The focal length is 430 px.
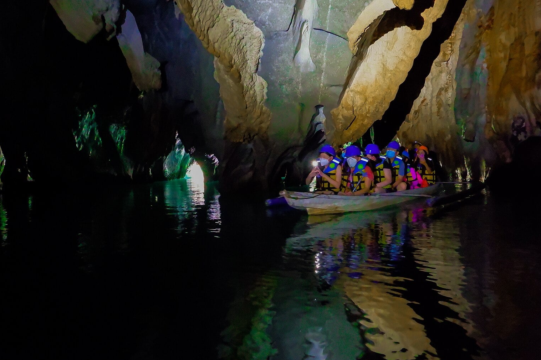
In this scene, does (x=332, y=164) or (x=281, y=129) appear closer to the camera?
(x=332, y=164)

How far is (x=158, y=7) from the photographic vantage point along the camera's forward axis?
40.8ft

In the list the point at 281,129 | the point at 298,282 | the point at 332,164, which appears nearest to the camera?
the point at 298,282

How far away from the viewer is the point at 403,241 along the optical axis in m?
5.19

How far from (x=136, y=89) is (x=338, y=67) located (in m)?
9.46

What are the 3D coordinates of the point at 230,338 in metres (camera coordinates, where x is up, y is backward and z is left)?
(-0.93, -2.52, 0.24)

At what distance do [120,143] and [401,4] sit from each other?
1408cm

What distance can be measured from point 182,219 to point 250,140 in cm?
612

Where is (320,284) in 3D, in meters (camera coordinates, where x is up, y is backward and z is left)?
(-0.85, -3.50, -0.40)

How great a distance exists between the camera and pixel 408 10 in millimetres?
9894

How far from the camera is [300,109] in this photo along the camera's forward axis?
1233 cm

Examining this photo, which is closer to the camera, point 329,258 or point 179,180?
point 329,258

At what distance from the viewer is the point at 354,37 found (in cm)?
1011

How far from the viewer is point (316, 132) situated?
47.6 feet

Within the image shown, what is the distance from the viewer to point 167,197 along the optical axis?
1278 centimetres

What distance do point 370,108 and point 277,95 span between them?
3.12m

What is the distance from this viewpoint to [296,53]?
35.1 ft

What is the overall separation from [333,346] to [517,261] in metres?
2.67

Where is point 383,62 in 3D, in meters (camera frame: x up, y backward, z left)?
(3.24, -11.76, -3.10)

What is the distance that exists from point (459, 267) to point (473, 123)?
459 inches

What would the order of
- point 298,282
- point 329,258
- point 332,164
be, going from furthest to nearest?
1. point 332,164
2. point 329,258
3. point 298,282

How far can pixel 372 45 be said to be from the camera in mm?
11610
